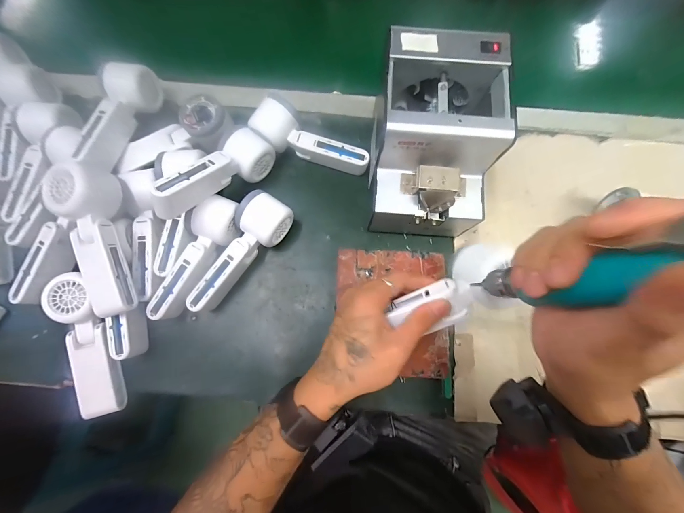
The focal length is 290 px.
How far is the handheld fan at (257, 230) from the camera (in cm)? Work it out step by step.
Endpoints: (271, 195), (193, 312)
Physical size ≈ 17.7 cm
Size in the image = √((271 − 193)² + (312 − 195)²) = 141 px
Distance from the camera = focal length × physical size / size in the image = 290 × 17.7 / 141 = 36.4 cm
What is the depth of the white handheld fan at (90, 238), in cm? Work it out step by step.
Endpoints: (66, 161), (135, 308)
Physical size ≈ 18.1 cm
Size in the image = √((135 − 66)² + (308 − 161)²) = 162 px
Distance from the camera = focal length × physical size / size in the image = 290 × 18.1 / 162 = 32.4 cm
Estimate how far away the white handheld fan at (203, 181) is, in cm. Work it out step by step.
Endpoints: (153, 208), (243, 163)
Physical size ≈ 12.2 cm
Size in the image = √((243 − 153)² + (208 − 163)²) = 101 px
Distance from the camera = focal length × physical size / size in the image = 290 × 12.2 / 101 = 35.0 cm
